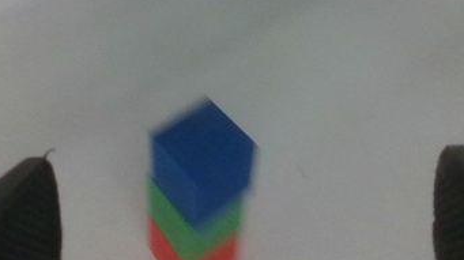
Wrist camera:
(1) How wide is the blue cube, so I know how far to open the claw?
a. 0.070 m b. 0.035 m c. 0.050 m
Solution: a
